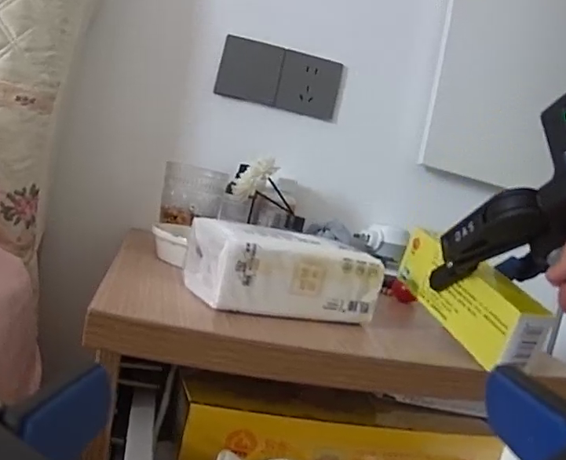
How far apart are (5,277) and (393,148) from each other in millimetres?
556

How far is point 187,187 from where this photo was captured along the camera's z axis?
677 millimetres

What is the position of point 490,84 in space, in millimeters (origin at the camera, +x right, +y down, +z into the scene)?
(313, -222, 825)

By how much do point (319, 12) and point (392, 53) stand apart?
0.123 m

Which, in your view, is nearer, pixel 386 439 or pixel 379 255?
pixel 386 439

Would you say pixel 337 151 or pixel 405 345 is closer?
pixel 405 345

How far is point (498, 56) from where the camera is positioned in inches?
32.39

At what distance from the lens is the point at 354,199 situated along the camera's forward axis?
32.72 inches

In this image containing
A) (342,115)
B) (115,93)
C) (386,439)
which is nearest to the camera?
(386,439)

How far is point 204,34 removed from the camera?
763 millimetres

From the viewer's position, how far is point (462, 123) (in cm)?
82.6

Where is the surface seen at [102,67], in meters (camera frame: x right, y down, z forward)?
(-0.245, -0.219, 0.741)

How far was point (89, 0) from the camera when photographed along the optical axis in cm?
66.9

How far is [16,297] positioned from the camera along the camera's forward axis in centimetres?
52.3

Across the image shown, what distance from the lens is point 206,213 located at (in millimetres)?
677

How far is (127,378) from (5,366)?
0.150m

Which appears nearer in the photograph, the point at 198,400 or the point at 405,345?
the point at 198,400

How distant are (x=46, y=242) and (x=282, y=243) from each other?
0.462 metres

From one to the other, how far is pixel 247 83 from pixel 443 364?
0.515 m

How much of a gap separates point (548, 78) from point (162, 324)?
76.0 cm

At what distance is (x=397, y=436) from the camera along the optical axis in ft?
1.359

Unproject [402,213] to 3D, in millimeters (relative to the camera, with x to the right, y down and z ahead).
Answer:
(176, -24, 847)

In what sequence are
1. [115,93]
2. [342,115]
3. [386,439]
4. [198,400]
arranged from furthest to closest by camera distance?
[342,115], [115,93], [386,439], [198,400]
